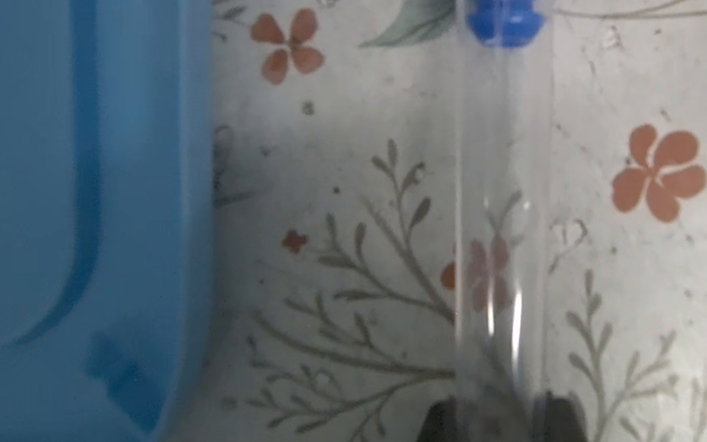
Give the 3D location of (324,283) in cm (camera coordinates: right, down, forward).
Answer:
(-0.4, 0.9, 10.7)

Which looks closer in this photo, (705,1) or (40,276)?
(705,1)

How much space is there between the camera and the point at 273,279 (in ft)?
0.356

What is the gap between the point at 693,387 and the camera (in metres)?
0.097

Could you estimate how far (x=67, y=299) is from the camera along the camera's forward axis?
11.0 cm

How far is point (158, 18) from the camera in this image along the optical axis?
0.098 m

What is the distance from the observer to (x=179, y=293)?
0.091m

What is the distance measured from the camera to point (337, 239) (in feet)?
0.344

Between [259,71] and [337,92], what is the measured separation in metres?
0.014

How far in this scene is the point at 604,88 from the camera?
9.1 centimetres

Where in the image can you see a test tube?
(502, 174)

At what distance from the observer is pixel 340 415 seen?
0.363ft

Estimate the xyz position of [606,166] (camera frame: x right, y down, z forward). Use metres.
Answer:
(0.044, -0.008, 0.093)

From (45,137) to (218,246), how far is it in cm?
3.1

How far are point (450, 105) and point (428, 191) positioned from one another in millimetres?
15

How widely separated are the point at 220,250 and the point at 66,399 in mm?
33

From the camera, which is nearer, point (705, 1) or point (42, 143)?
point (705, 1)

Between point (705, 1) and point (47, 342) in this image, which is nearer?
point (705, 1)
